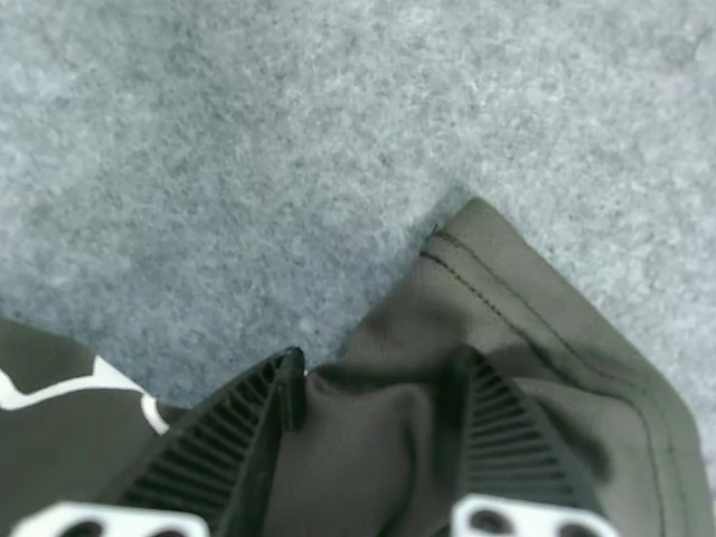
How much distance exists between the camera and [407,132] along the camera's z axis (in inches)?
5.32

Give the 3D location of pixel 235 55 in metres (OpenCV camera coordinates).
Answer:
(-0.035, -0.057, 0.136)

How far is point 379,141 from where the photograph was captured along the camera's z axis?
0.442ft

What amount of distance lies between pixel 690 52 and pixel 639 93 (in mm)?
20

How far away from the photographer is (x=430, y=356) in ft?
0.388

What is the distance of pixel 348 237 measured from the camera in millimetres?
132

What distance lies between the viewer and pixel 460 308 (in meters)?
0.118

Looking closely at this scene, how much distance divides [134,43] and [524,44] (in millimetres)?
105

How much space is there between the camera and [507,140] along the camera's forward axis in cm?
13.5

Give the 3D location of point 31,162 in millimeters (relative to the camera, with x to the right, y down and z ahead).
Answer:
(-87, -28, 131)

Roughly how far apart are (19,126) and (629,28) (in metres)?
0.166

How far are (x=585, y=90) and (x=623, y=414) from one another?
0.084 metres

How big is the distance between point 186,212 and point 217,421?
59 mm

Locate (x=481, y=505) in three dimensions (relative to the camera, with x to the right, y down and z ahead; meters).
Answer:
(0.017, 0.035, 0.075)

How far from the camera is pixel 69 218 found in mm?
130

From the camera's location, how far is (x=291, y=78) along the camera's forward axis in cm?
13.6

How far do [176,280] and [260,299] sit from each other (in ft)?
0.071

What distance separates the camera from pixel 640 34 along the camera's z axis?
5.46 inches
